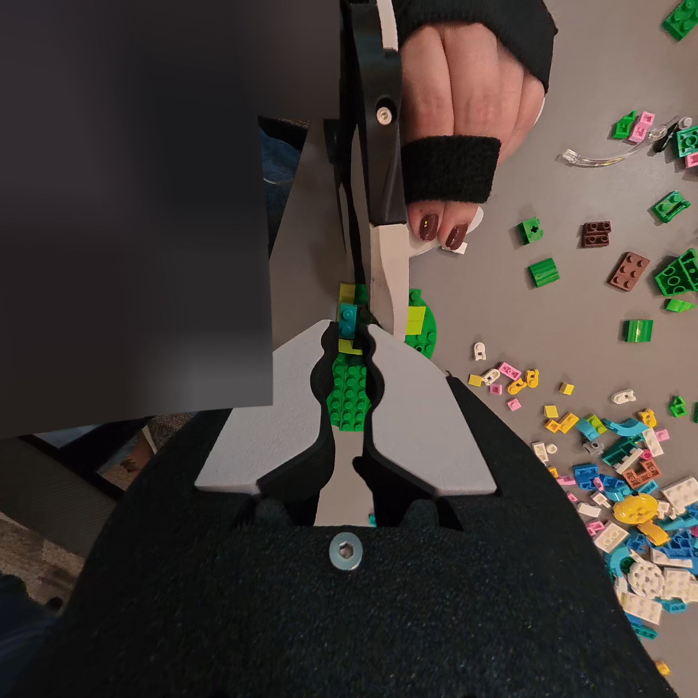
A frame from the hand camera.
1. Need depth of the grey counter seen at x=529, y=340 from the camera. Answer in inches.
~9.0 inches.
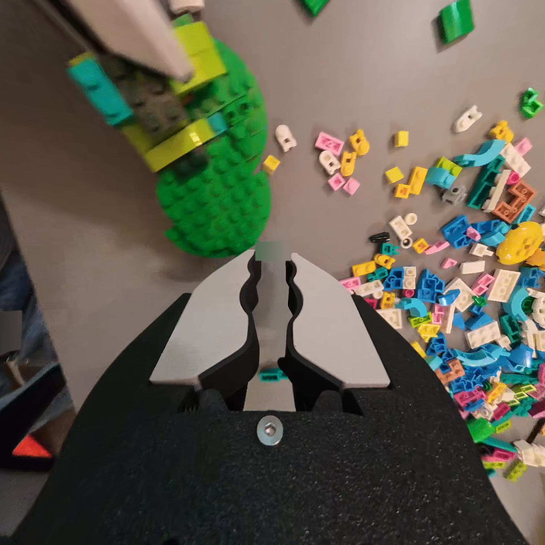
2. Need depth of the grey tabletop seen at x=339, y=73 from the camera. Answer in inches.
~5.4 inches.
